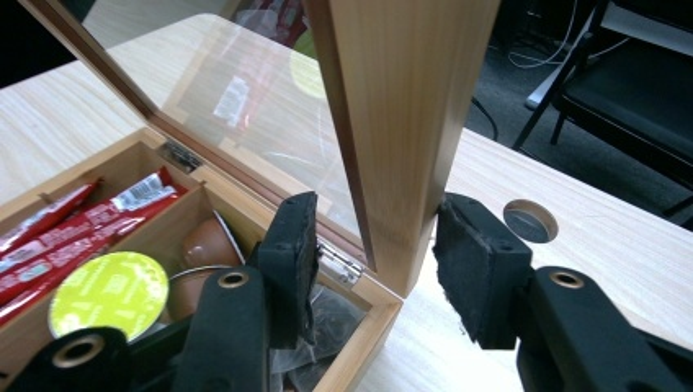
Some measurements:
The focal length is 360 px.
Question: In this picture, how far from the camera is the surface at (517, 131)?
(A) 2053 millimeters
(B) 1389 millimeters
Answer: B

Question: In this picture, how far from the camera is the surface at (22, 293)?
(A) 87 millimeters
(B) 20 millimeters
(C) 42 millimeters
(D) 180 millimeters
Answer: D

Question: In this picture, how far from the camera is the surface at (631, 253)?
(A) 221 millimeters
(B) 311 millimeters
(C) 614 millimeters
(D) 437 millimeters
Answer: B

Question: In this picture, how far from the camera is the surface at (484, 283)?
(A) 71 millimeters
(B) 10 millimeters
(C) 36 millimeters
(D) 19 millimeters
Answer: A

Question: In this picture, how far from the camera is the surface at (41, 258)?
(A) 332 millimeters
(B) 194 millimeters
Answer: B

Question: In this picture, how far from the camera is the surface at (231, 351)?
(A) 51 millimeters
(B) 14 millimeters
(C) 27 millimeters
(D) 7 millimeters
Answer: A

